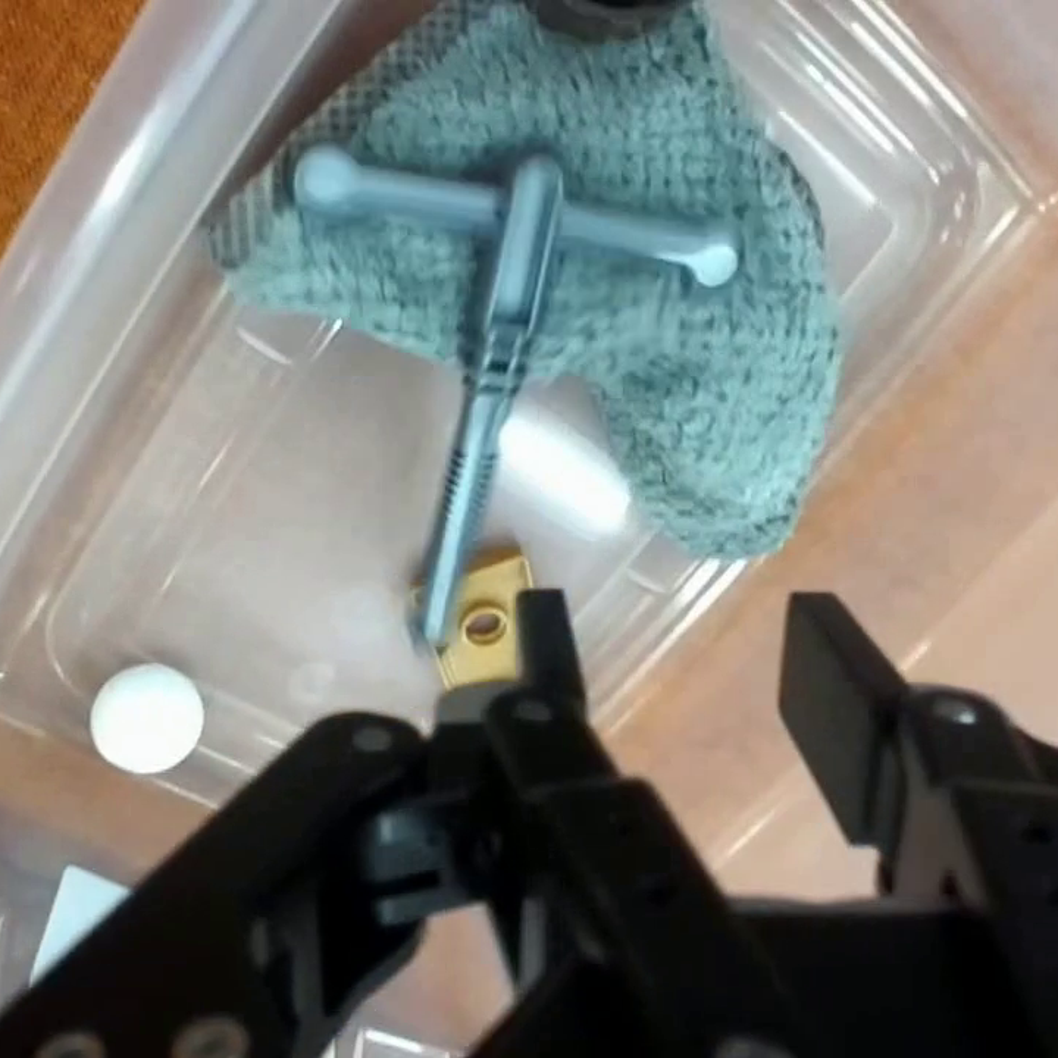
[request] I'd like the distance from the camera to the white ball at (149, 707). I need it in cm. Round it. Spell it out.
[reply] thirty-seven centimetres
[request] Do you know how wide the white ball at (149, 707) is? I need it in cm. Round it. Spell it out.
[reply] four centimetres
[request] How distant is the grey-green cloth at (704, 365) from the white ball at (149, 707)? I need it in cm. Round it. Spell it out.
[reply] twenty-two centimetres
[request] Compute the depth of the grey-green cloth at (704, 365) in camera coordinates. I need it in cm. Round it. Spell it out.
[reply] twenty-eight centimetres
